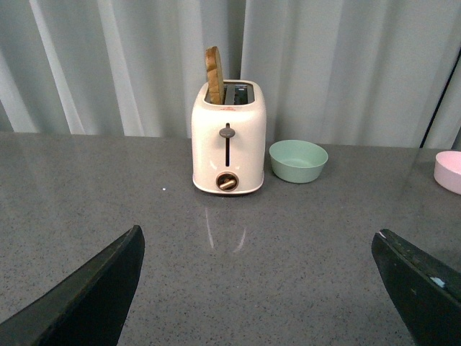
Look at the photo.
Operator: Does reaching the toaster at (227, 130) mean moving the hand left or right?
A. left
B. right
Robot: A.
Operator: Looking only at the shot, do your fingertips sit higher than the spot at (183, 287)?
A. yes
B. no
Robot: A.
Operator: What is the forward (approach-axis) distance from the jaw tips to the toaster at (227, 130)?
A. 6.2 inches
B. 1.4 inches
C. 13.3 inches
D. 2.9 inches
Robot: C.
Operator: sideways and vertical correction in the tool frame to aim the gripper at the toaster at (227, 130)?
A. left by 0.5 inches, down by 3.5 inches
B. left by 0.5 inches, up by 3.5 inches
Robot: A.
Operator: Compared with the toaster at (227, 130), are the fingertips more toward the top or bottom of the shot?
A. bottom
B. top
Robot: A.
